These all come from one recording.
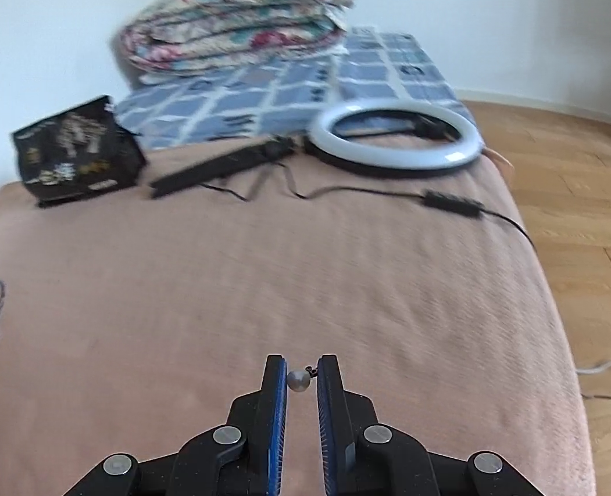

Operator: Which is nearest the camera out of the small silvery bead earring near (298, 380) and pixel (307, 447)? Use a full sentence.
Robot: Of the small silvery bead earring near (298, 380) and pixel (307, 447), nearest the camera position is the small silvery bead earring near (298, 380).
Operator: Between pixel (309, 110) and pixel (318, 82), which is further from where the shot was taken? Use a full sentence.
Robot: For pixel (318, 82) versus pixel (309, 110), the deeper object is pixel (318, 82).
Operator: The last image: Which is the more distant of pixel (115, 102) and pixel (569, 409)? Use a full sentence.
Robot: Measured from the camera, the farther of pixel (115, 102) and pixel (569, 409) is pixel (115, 102).
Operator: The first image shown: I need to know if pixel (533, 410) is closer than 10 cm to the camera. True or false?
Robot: false
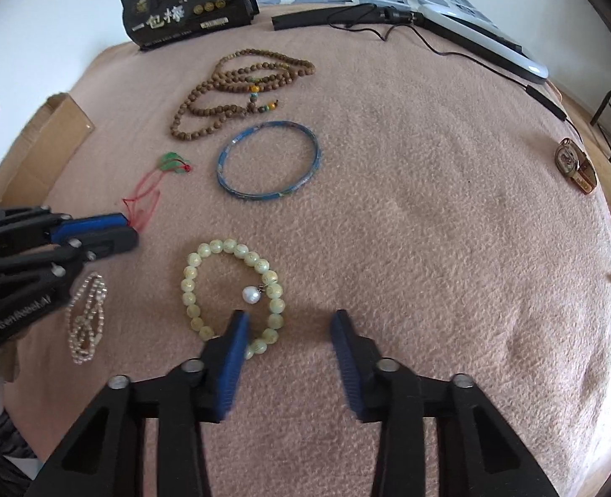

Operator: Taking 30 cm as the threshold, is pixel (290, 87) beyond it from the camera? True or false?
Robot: false
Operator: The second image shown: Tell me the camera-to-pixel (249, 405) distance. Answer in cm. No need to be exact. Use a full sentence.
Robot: The camera sees pixel (249, 405) at a depth of 11 cm.
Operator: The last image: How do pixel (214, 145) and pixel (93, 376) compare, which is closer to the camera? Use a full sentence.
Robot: Between pixel (214, 145) and pixel (93, 376), the lens is nearest to pixel (93, 376).
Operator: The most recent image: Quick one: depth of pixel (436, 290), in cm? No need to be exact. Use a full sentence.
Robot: Relative to the camera, pixel (436, 290) sits at a depth of 12 cm.
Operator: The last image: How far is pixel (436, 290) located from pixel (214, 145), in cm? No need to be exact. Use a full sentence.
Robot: Between pixel (436, 290) and pixel (214, 145), the distance is 18 cm.
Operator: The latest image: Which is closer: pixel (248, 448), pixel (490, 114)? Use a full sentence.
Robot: Of pixel (248, 448) and pixel (490, 114), the shallower in depth is pixel (248, 448).
